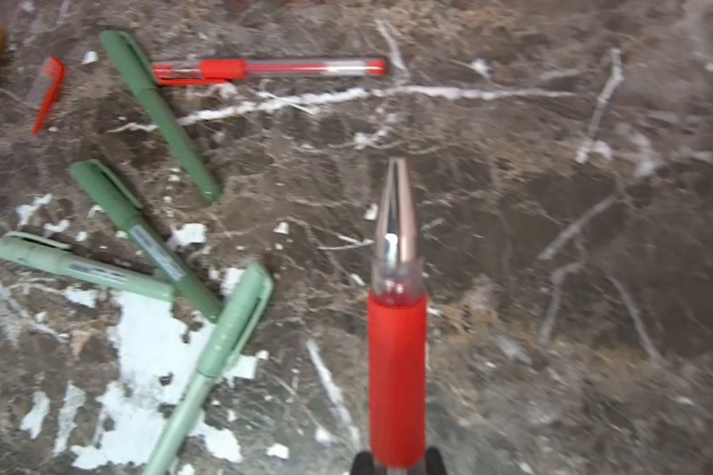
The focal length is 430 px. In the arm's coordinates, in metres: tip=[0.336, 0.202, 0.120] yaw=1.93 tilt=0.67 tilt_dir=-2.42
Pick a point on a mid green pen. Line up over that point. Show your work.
Mid green pen: at (97, 179)
Spot straight below the gripper: (451, 346)
Offset right in the image ≈ -0.211 m
Offset up in the image ≈ 0.084 m
Image right, in the arm's axes = (cos(yaw), sin(yaw)) = (cos(1.93), sin(1.93)) = (-0.352, 0.936)
Image up, in the arm's axes = (-sin(yaw), cos(yaw)) = (-0.936, -0.352)
Move = offset right · image right + offset up · image up = -0.211 · (-0.352, 0.936) + 0.084 · (-0.936, -0.352) = (-0.004, -0.227) m
Target = tip + move = (0.336, 0.202) + (-0.004, -0.227) = (0.332, -0.025) m
Distance to move = √((-0.004)² + (-0.227)²) = 0.227 m
Lined up already (within 0.02 m)? 0.227 ≥ 0.02, so no
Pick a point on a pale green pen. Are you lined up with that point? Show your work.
Pale green pen: at (248, 302)
Spot straight below the gripper: (451, 346)
Offset right in the image ≈ -0.102 m
Offset up in the image ≈ 0.018 m
Image right, in the arm's axes = (cos(yaw), sin(yaw)) = (cos(1.93), sin(1.93)) = (-0.352, 0.936)
Image up, in the arm's axes = (-sin(yaw), cos(yaw)) = (-0.936, -0.352)
Move = offset right · image right + offset up · image up = -0.102 · (-0.352, 0.936) + 0.018 · (-0.936, -0.352) = (0.019, -0.102) m
Target = tip + move = (0.336, 0.202) + (0.019, -0.102) = (0.355, 0.100) m
Distance to move = √(0.019² + (-0.102)²) = 0.104 m
Lined up (within 0.02 m)? 0.104 ≥ 0.02, so no
